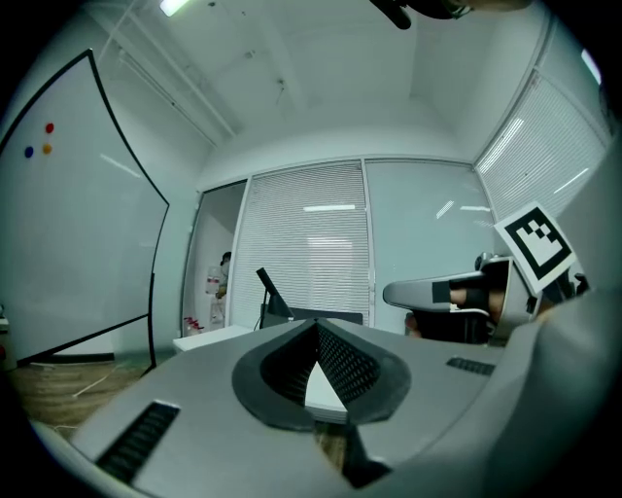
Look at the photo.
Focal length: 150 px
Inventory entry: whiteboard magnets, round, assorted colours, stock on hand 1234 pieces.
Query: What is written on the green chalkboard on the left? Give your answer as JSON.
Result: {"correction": "The board on the left is a whiteboard, not a green chalkboard", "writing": null}
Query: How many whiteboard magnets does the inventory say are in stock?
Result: The inventory lists 1234 pieces in stock.
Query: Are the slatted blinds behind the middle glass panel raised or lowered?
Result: Lowered
Query: Of the spot at pixel (246, 209) and the spot at pixel (252, 148), is the latter farther from the camera? (yes/no)
Result: Yes.
Query: how far between the spot at pixel (313, 282) and the spot at pixel (320, 189)
Result: Approximately 0.85 m.
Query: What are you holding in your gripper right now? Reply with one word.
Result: Nothing
Query: I'd like to know the distance between the spot at pixel (252, 148) and the lamp at (272, 296).
Result: Approximately 2.00 m.
Query: What's the depth to the lamp at (272, 296)?
Result: Approximately 0.72 m.
